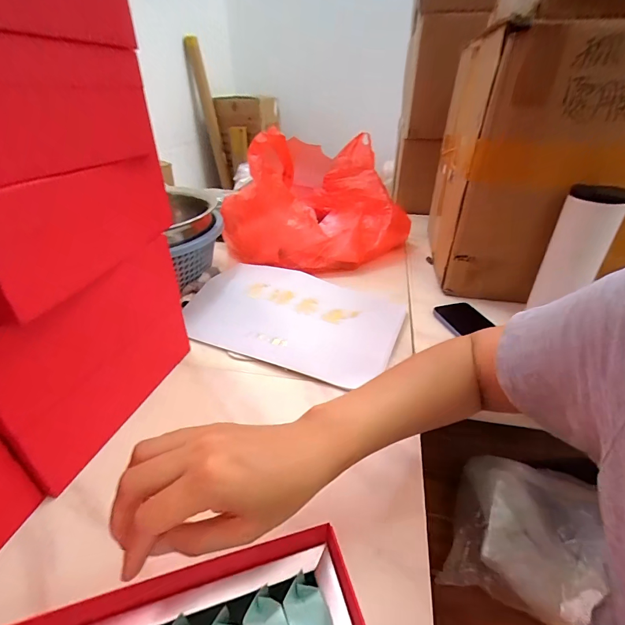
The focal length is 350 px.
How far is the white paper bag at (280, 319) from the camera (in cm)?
59.4
